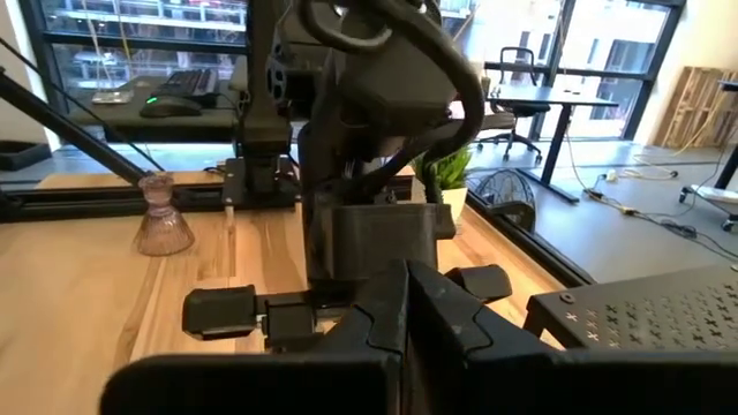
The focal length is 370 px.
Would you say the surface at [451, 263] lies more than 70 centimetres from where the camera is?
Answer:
No
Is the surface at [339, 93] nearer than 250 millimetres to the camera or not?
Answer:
Yes
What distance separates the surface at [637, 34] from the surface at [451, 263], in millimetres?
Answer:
5101 millimetres
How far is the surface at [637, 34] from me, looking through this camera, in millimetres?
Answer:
4195 millimetres
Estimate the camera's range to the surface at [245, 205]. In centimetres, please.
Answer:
60.6 centimetres
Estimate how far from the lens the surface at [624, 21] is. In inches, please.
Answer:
160.7 inches
